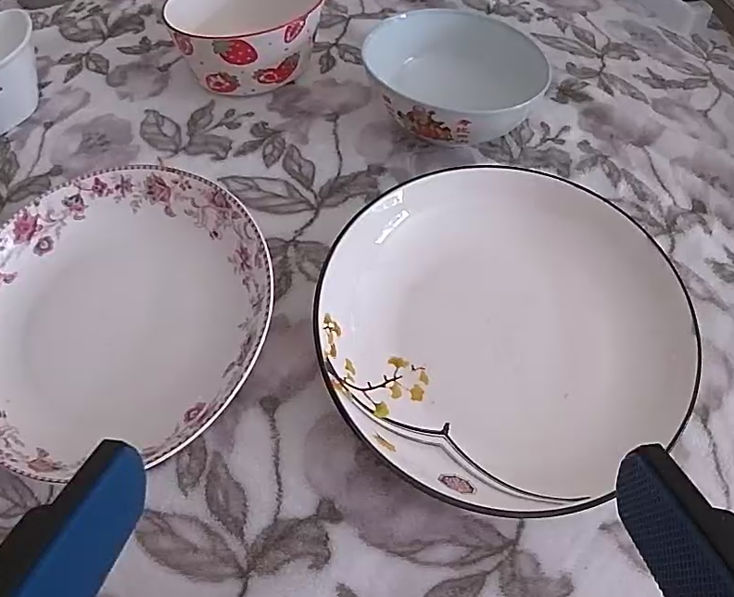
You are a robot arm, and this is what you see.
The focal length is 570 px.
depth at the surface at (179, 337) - 0.27 meters.
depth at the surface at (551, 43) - 0.42 meters.
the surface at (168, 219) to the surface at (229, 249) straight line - 0.05 meters.
